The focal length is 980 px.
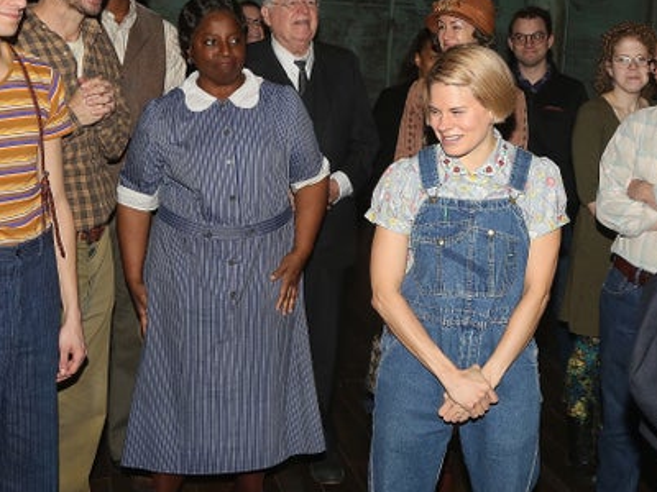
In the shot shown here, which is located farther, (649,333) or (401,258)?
(401,258)

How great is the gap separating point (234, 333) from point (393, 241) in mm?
885

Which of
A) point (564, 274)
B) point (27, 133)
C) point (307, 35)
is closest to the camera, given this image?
point (27, 133)

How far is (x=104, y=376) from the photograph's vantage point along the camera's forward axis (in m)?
3.48

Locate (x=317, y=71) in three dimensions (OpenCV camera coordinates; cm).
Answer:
(-5, -75, 419)

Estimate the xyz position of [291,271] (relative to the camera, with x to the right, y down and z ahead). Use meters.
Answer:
(-0.13, 0.09, 3.51)

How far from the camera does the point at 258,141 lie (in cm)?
340

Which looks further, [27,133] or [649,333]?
[27,133]

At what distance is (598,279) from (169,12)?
5501 millimetres

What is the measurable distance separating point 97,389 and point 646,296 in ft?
6.41

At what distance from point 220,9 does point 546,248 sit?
1476 millimetres

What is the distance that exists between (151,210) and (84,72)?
1.74 ft

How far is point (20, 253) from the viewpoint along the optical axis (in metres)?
2.68

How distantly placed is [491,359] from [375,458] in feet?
1.52

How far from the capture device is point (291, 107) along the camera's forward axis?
3.49m

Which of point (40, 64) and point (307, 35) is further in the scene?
point (307, 35)

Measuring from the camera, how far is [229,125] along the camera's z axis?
3.37m

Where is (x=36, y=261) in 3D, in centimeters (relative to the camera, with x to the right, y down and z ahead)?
(-81, 4, 274)

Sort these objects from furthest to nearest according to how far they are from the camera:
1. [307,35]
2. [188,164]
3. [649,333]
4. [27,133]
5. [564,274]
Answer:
[564,274] > [307,35] > [188,164] > [27,133] > [649,333]

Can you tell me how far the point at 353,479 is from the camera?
430 centimetres

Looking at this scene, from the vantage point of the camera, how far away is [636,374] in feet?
7.50

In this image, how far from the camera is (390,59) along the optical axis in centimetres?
908

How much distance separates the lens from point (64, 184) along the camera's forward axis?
3261 millimetres
